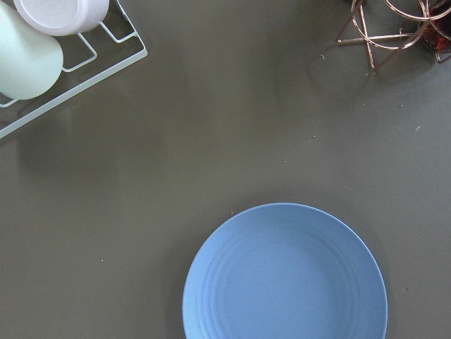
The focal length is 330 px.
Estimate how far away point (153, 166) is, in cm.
40.4
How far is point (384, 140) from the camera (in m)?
0.414
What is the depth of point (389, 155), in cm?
41.2
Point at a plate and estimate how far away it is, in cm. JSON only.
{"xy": [284, 272], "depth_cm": 39.1}
